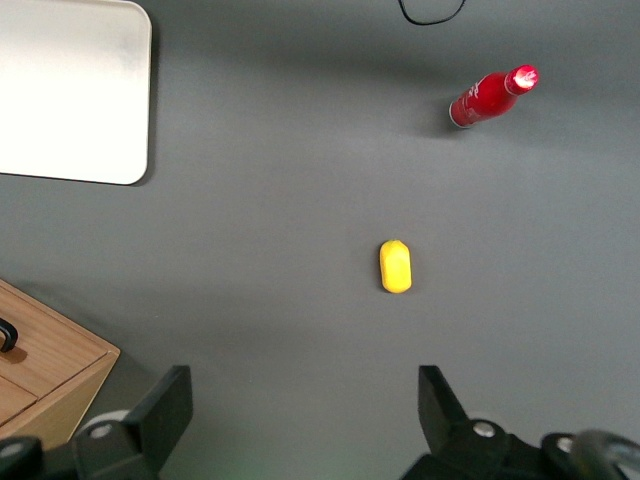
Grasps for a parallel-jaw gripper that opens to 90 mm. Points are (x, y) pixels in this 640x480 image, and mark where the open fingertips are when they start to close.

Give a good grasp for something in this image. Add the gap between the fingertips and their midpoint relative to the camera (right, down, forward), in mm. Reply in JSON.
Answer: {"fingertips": [[497, 69], [515, 108]], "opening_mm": 49, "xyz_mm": [206, -172, 433]}

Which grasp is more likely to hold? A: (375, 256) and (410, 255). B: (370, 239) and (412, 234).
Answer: A

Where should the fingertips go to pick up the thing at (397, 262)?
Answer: [[373, 266], [413, 263]]

